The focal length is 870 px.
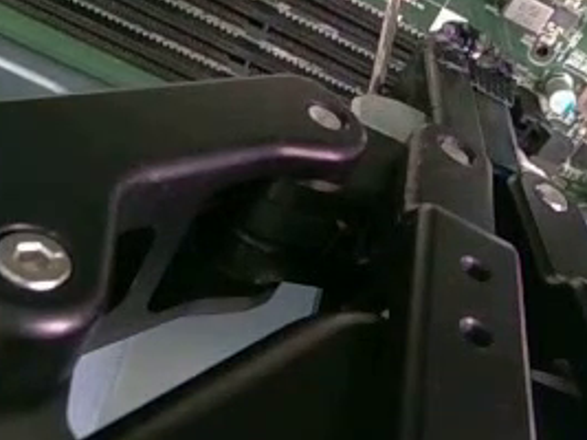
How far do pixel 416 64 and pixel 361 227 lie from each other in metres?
0.050

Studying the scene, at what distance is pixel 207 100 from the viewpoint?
0.339 feet

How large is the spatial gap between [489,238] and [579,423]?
0.023 m

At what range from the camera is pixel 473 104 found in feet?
0.458

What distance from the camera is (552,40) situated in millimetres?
193

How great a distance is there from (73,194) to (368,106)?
0.060 meters

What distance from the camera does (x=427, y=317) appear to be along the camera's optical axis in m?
0.082

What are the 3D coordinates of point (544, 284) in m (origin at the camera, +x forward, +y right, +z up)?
(0.105, 0.031, -0.008)

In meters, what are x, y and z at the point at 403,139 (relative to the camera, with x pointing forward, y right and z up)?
(0.126, 0.016, 0.012)

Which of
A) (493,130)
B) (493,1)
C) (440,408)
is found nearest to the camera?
(440,408)

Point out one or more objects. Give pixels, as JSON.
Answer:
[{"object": "thin wire locking lever", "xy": [385, 16]}]

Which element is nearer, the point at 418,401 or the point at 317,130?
the point at 418,401

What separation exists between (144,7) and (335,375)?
0.136 metres

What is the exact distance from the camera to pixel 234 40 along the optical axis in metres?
0.200

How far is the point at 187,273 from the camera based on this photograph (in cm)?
10.6

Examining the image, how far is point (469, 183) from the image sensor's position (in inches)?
4.49

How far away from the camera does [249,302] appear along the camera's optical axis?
0.367 ft

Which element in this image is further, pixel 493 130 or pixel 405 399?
pixel 493 130
